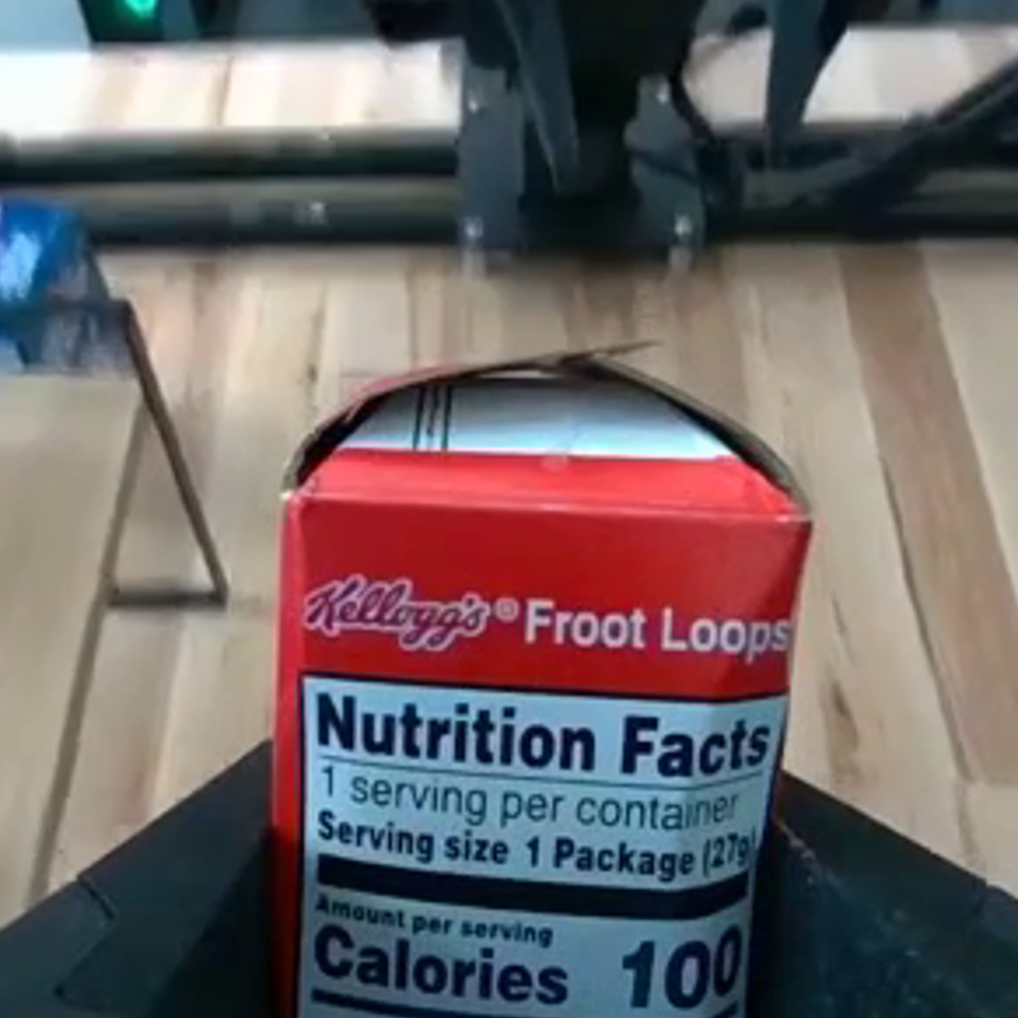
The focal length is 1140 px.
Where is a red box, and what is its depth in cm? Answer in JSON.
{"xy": [543, 522], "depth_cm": 7.8}
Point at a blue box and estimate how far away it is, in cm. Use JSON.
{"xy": [22, 267], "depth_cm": 44.4}
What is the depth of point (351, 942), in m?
0.085
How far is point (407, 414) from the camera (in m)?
0.088
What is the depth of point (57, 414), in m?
0.372
